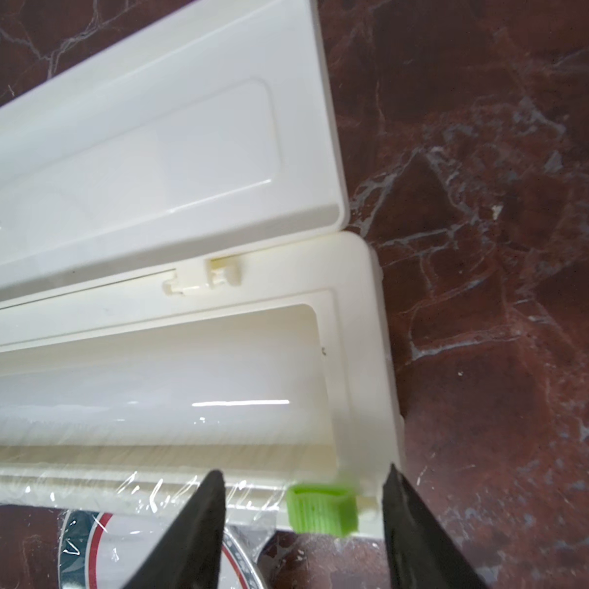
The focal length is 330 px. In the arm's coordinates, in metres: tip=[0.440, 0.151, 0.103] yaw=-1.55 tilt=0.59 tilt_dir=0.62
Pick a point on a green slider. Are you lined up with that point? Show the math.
Green slider: pixel (320, 509)
Spot straight below the gripper: (363, 398)
Offset right in the picture ≈ 0.003 m
Offset up in the picture ≈ -0.010 m
Picture right, in the arm's axes = (cos(yaw), sin(yaw)) = (cos(-1.55), sin(-1.55)) = (0.021, -1.000)
Picture up, in the arm's axes = (-sin(yaw), cos(yaw)) = (1.000, 0.021)
Move = offset right × picture right + offset up × picture up = 0.003 × (0.021, -1.000) + (-0.010) × (1.000, 0.021) = (-0.010, -0.003) m
Target = tip + move = (0.440, 0.151) + (-0.010, -0.003) = (0.430, 0.148) m
Distance to move = √((-0.010)² + (-0.003)²) = 0.010 m
Lined up (within 0.02 m)? 0.010 < 0.02, so yes
